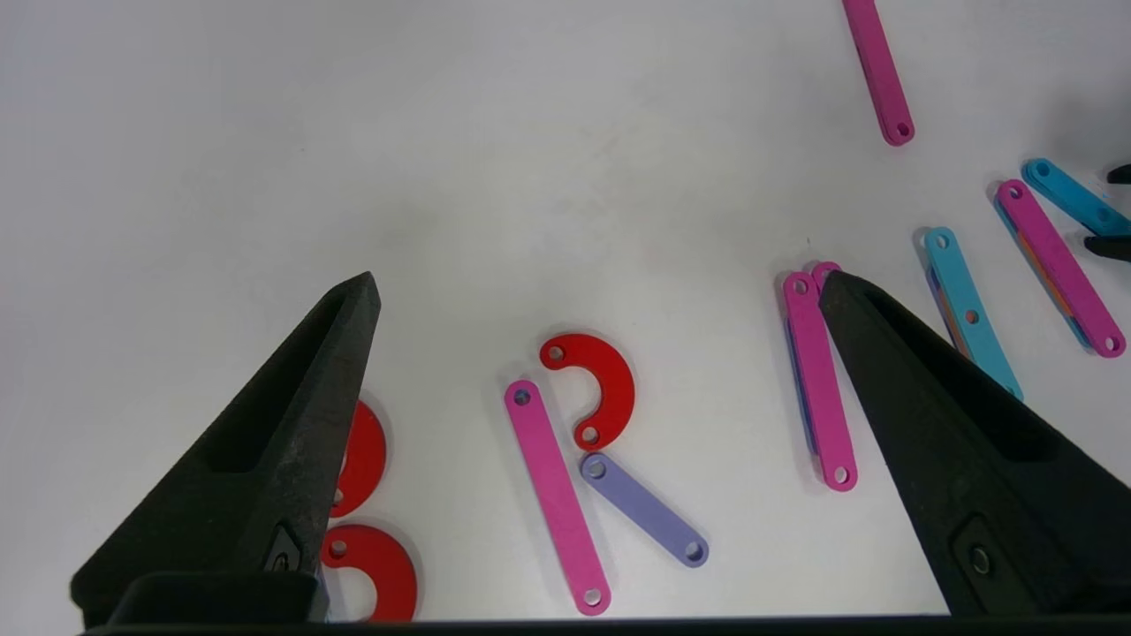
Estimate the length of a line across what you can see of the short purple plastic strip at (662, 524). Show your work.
True span ≈ 9.0 cm
Edges: (585, 458), (705, 561)
Span in the image = √((705 − 585)² + (561 − 458)²) = 158 px
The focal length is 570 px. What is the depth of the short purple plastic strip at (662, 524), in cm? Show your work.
Distance = focal length × true span / span in the image = 570 × 9.0 / 158 = 32.5 cm
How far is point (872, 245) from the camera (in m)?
0.364
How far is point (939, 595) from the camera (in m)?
0.332
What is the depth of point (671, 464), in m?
0.329
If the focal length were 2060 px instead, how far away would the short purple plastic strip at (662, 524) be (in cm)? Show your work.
Distance = focal length × true span / span in the image = 2060 × 9.0 / 158 = 117.3 cm
